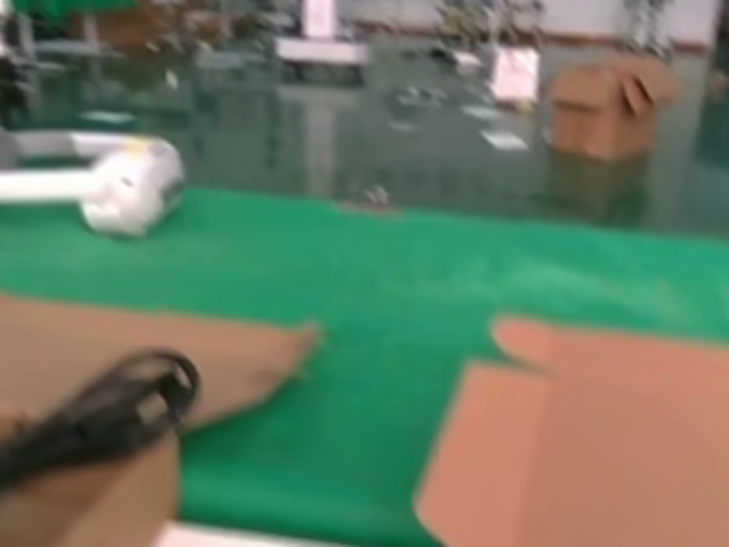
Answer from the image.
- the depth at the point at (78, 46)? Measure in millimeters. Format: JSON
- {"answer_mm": 6408}
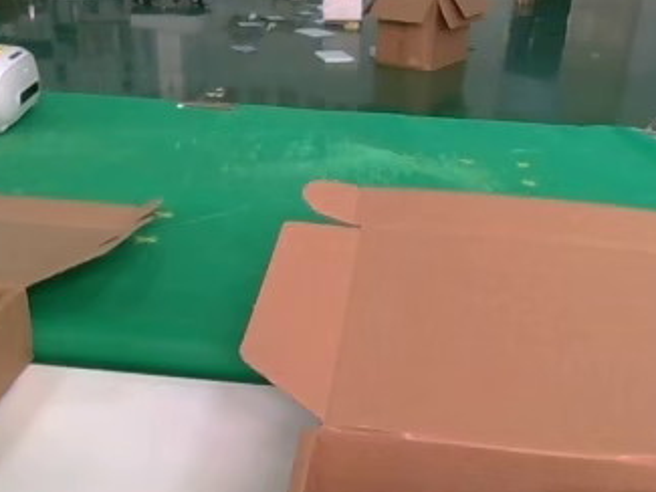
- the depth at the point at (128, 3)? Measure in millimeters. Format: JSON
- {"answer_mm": 5786}
